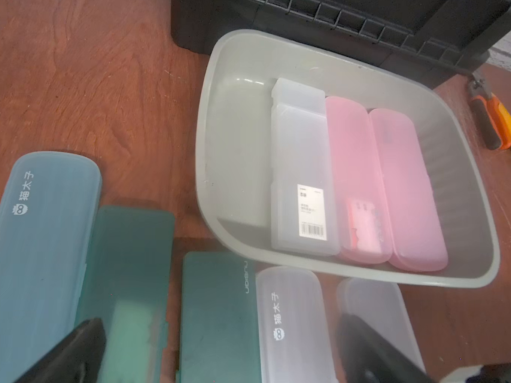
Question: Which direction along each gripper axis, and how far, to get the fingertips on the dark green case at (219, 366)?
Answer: Expressed in the hand's own frame, the displacement to the dark green case at (219, 366) is 3 mm left, 129 mm down and 58 mm forward.

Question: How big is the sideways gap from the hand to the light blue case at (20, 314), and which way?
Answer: Centering the tool tip on the light blue case at (20, 314) calls for a sideways translation of 156 mm left.

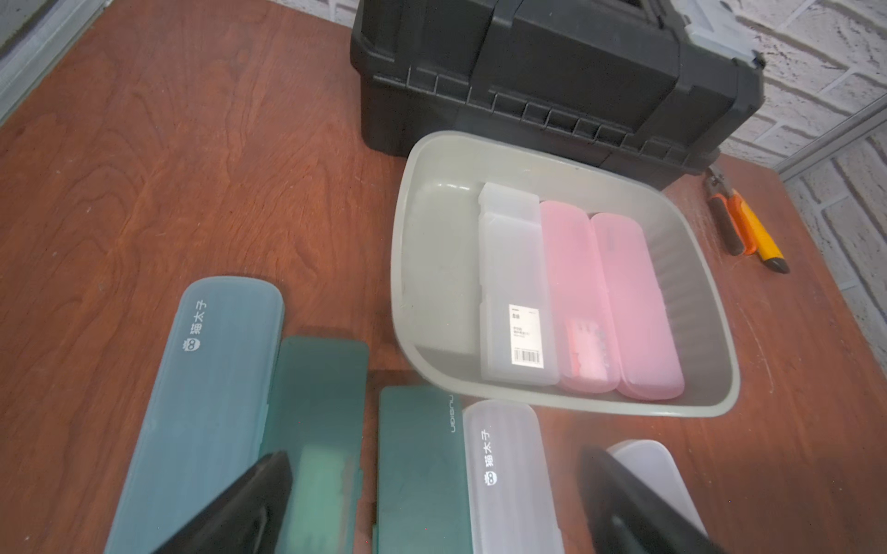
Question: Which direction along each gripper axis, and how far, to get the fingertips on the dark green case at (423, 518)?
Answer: Expressed in the hand's own frame, the displacement to the dark green case at (423, 518) is 10 mm left, 151 mm down and 65 mm forward.

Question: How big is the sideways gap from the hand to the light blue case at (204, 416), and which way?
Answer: Centering the tool tip on the light blue case at (204, 416) calls for a sideways translation of 165 mm left.

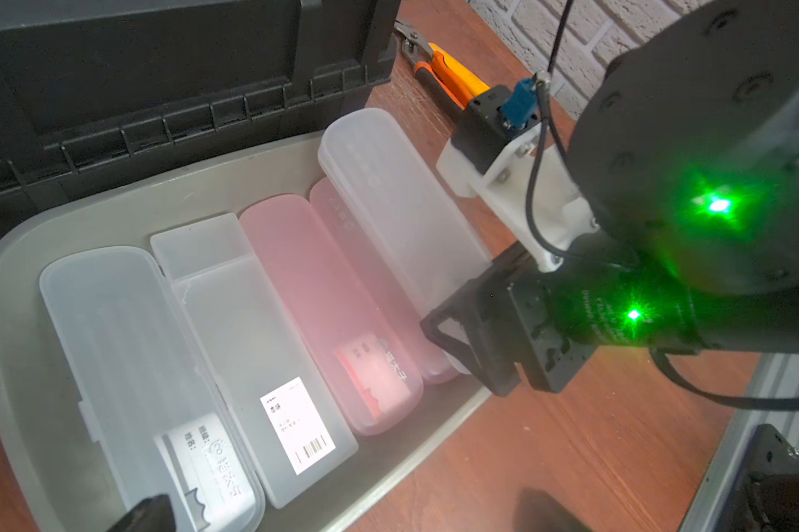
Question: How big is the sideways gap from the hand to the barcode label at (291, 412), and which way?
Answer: Centering the tool tip on the barcode label at (291, 412) calls for a sideways translation of 41 mm left.

